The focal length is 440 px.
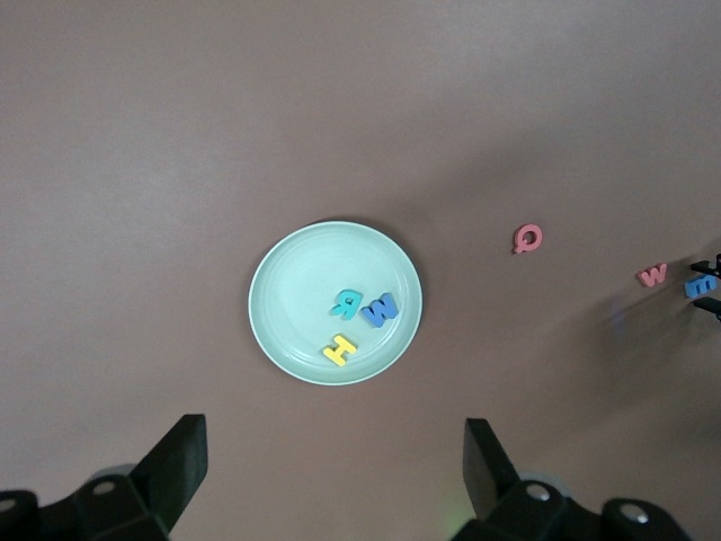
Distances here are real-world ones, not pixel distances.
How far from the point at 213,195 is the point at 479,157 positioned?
0.30 meters

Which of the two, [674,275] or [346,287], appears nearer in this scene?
[346,287]

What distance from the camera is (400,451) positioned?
596 mm

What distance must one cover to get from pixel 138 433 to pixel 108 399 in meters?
0.06

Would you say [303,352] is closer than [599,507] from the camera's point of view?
Yes

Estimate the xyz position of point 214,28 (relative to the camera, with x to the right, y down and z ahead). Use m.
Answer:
(-0.150, -0.248, 0.435)

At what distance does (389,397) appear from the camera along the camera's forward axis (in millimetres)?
572

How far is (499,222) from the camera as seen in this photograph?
1.730ft

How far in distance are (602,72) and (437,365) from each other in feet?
1.31

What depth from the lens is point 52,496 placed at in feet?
1.79

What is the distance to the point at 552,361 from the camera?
58.8cm

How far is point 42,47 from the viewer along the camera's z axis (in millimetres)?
422

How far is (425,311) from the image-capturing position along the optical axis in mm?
545

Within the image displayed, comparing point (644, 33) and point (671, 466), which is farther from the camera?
point (671, 466)

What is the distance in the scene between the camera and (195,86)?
0.45 metres

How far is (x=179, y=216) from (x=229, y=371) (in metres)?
0.19

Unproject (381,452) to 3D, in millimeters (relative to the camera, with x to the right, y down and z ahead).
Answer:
(24, 241, 592)

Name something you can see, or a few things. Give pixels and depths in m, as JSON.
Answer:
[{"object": "mint plate", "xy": [293, 306], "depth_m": 0.519}]
